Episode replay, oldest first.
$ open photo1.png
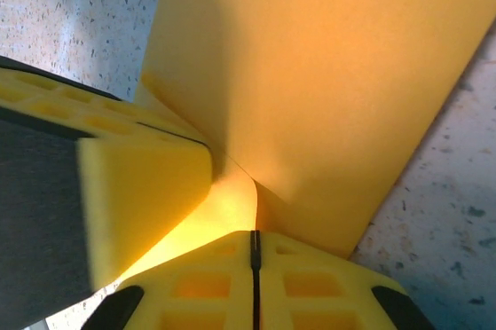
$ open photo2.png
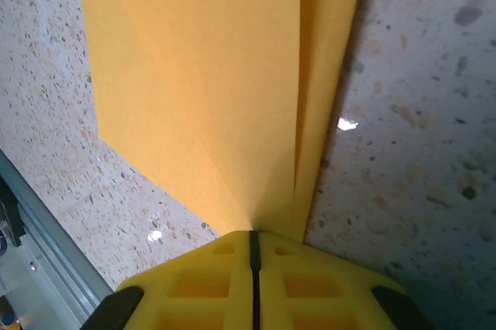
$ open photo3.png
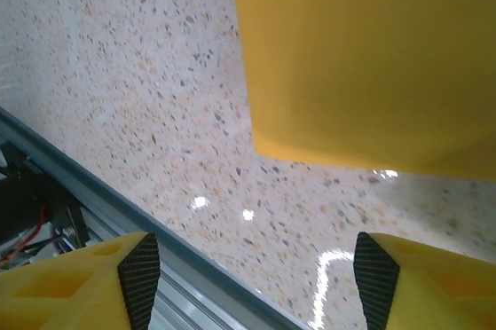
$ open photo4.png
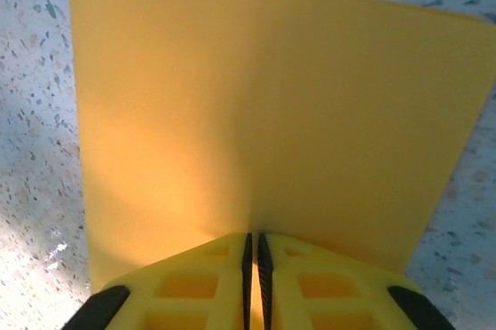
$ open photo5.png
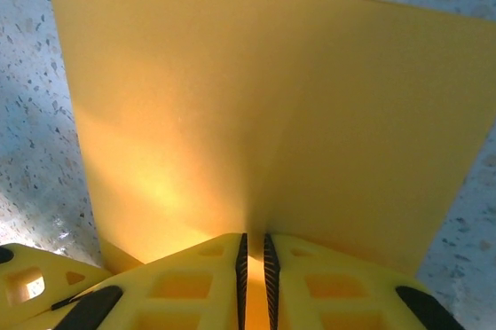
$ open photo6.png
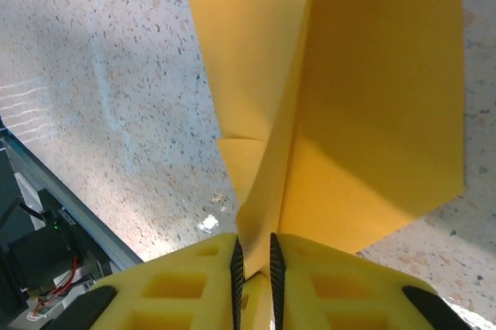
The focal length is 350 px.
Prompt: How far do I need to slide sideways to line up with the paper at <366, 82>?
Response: Right: 1 in

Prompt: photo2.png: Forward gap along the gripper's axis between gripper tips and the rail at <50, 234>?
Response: About 5 in

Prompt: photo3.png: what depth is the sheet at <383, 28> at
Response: About 3 in

